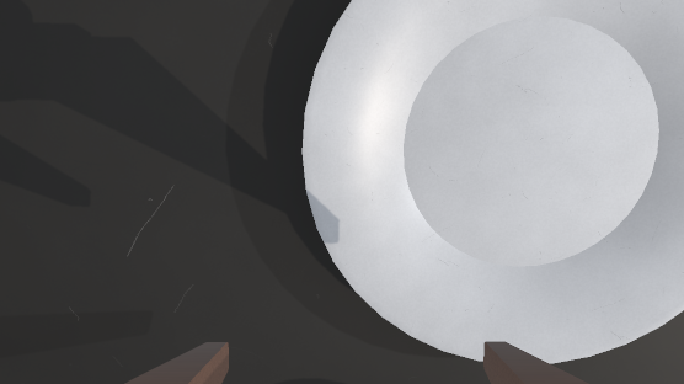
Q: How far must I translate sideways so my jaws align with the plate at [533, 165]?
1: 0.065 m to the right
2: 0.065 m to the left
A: 1
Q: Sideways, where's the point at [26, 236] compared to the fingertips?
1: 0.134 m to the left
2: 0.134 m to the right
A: 1
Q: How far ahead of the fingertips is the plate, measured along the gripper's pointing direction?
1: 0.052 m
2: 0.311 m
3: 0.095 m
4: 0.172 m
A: 1
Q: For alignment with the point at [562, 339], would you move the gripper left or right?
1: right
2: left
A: 1
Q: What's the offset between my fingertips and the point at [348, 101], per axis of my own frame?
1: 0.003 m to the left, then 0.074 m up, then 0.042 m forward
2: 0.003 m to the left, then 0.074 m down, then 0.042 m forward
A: 1
